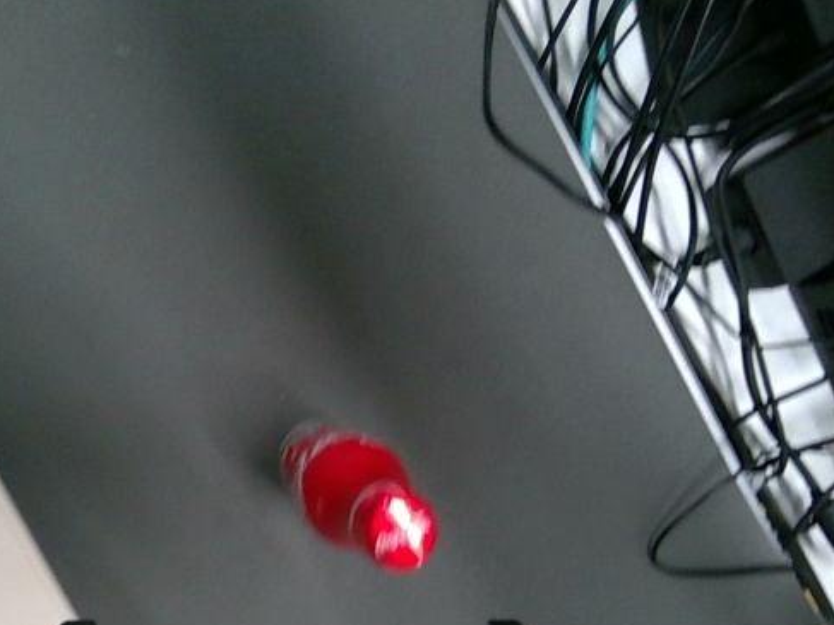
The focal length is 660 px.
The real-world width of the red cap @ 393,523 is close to 3 centimeters.
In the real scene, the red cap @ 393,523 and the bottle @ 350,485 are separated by 4 centimeters, point to point.
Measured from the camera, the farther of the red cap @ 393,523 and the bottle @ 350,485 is the bottle.
